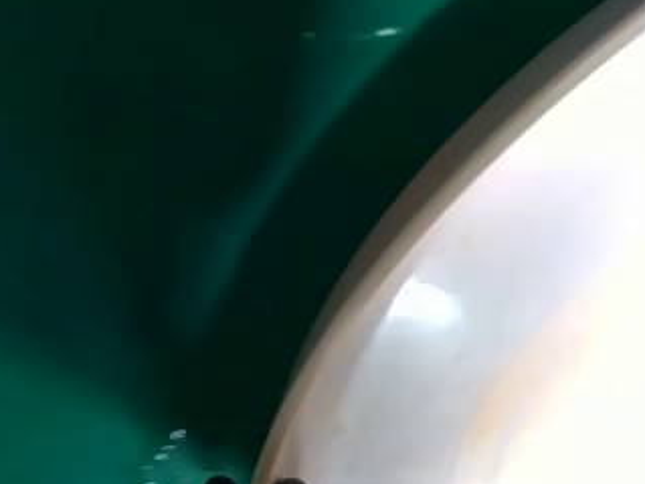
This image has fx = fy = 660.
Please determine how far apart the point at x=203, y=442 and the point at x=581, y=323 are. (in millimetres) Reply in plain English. My estimate is 56 mm.
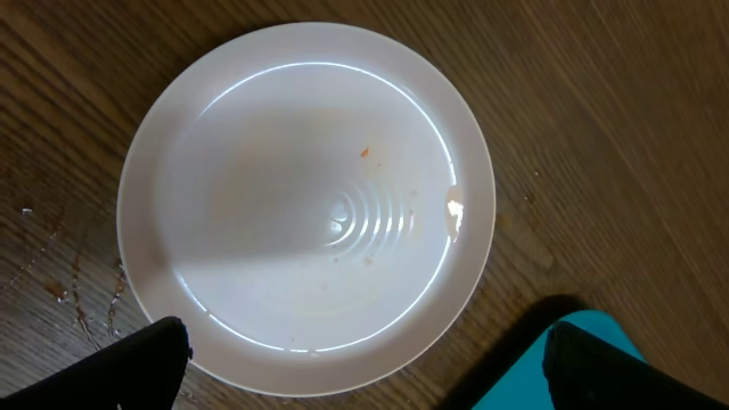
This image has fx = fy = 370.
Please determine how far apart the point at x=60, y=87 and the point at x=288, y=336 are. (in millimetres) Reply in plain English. My estimate is 164 mm.
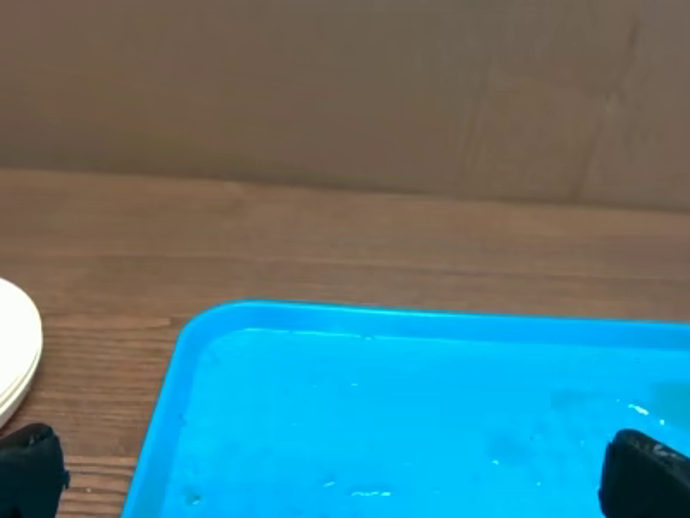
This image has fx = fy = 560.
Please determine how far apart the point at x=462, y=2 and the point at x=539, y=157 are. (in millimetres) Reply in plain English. My estimate is 190 mm.
